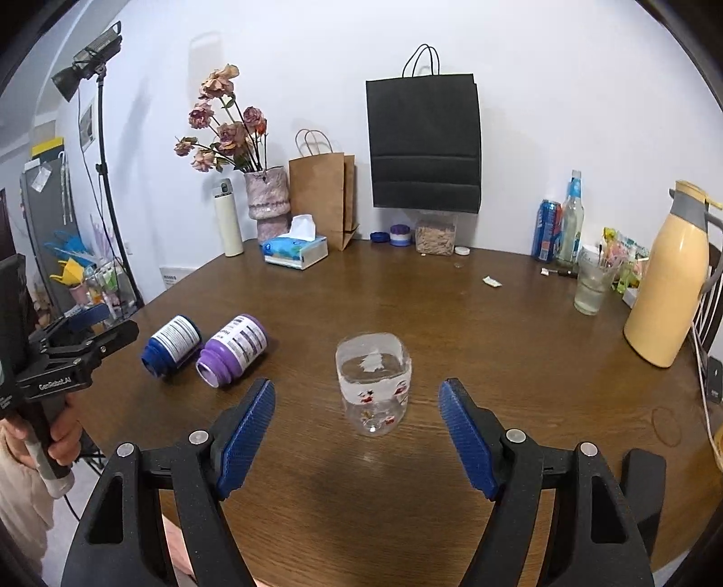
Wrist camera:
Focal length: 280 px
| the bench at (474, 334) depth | 396 millimetres |
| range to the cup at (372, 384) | 216 millimetres |
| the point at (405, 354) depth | 242 millimetres |
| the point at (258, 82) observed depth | 619 millimetres |
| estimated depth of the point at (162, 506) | 173 millimetres |
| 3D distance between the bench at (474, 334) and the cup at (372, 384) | 246 millimetres |
